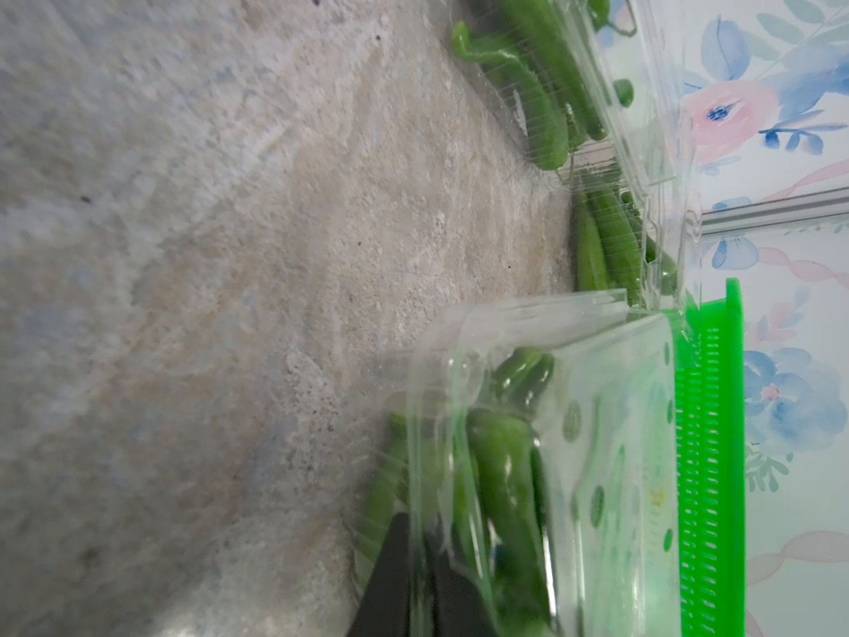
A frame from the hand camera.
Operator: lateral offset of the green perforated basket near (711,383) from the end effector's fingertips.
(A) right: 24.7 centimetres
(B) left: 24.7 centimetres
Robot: A
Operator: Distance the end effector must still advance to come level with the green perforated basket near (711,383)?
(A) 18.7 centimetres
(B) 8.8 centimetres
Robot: A
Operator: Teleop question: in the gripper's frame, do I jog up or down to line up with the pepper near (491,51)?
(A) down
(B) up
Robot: B
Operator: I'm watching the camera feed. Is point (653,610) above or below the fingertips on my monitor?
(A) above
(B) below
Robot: B
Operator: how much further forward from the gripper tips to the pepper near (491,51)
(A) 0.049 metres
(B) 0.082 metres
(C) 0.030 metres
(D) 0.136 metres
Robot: D
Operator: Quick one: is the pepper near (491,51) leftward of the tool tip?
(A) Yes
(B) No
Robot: B
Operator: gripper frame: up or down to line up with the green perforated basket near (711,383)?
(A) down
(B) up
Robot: A
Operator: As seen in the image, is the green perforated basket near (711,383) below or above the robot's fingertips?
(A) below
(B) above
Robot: B
